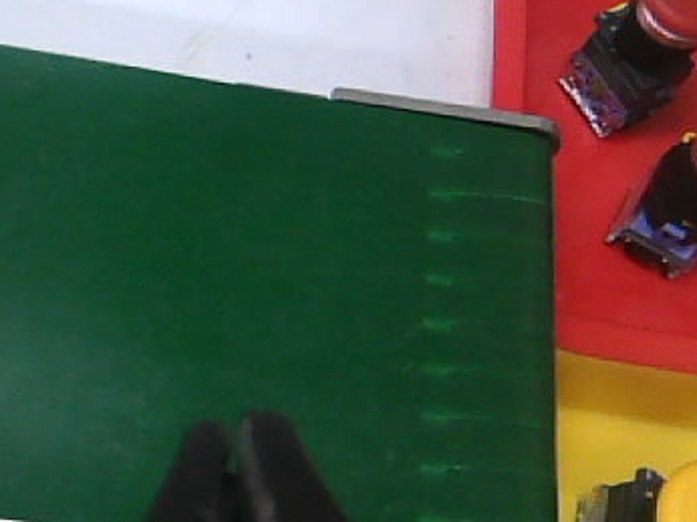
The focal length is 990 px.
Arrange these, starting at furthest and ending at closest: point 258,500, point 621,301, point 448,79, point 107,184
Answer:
point 448,79
point 621,301
point 107,184
point 258,500

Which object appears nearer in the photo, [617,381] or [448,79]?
[617,381]

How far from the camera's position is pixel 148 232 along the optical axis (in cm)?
30.2

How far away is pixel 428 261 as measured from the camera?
31.9 centimetres

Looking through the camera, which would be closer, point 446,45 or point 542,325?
point 542,325

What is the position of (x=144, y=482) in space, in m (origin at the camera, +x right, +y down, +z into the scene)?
(-0.057, 0.062, 0.274)

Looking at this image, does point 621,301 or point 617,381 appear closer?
point 617,381

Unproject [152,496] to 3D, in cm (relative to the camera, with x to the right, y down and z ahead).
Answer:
(-5.4, 6.5, 27.3)

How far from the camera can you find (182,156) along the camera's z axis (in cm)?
31.4

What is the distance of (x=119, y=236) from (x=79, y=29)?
0.144 metres

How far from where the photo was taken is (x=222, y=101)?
32.4 cm

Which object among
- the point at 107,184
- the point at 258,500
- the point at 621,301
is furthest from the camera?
the point at 621,301

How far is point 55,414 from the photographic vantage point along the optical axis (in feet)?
0.904

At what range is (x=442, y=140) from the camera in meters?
0.336

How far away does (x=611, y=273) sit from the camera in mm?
407

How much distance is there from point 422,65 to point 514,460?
19.3cm

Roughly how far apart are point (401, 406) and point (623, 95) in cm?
17.9

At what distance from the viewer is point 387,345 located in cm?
30.6

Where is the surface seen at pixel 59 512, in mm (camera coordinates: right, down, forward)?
(-79, 69, 266)

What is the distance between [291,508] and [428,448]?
0.210m

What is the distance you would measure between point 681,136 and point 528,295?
0.156 metres

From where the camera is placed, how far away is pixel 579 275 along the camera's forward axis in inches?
15.91

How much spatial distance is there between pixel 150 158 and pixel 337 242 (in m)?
0.066
